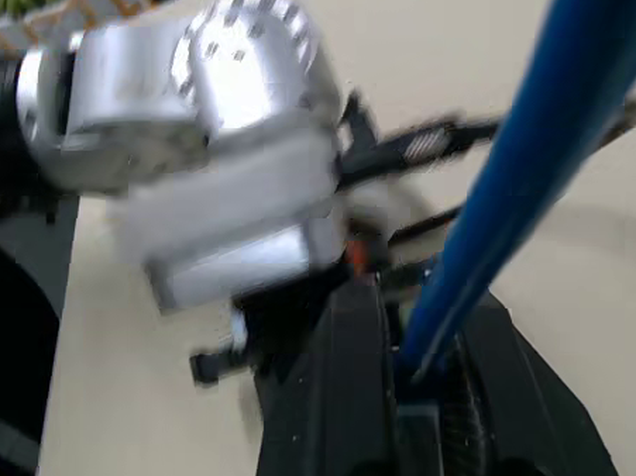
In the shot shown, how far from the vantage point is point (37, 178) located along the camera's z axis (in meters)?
0.24

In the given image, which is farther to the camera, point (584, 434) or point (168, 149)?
point (168, 149)

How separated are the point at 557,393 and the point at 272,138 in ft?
0.37

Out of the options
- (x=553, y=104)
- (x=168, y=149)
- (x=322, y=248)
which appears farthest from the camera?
(x=168, y=149)

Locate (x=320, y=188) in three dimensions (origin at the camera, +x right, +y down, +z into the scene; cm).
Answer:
(0.1, -1.4, 15.4)

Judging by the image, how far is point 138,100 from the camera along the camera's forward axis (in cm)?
19.7

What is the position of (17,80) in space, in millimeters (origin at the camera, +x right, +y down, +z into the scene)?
(-116, -61, 221)

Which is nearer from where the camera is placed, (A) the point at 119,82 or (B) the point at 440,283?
(B) the point at 440,283

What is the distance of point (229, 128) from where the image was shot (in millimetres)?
165

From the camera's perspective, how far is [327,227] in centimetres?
15.3

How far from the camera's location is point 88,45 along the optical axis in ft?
0.70

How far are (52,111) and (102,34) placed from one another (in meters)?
0.04

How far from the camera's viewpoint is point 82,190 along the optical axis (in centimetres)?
24.1

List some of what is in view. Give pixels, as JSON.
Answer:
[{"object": "blue cable", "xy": [543, 128]}]

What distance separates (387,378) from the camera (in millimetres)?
66

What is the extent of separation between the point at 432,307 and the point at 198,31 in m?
0.16

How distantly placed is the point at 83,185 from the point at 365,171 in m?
0.13

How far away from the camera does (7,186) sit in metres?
0.25
